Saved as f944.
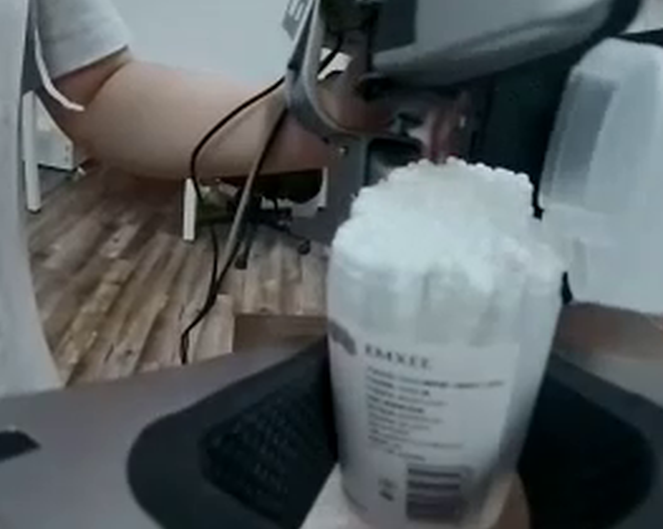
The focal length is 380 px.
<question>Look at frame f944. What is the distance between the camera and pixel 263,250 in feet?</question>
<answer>6.8 feet.</answer>
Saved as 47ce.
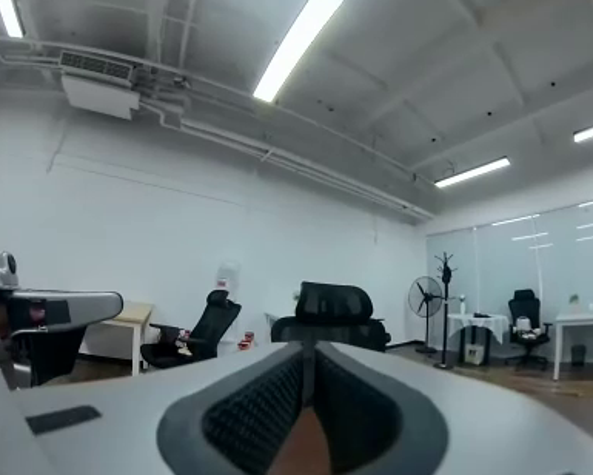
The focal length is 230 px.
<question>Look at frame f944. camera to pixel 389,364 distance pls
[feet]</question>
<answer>0.3 feet.</answer>
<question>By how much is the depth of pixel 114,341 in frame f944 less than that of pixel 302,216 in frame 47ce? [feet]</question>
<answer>6.7 feet.</answer>
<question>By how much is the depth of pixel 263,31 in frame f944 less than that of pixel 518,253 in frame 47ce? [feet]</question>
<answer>1.7 feet.</answer>
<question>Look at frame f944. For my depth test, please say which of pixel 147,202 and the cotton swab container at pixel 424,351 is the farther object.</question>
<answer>Pixel 147,202.</answer>
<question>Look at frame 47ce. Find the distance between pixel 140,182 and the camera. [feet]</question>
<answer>8.2 feet.</answer>
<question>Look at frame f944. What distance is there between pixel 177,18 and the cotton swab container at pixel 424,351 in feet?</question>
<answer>9.6 feet.</answer>
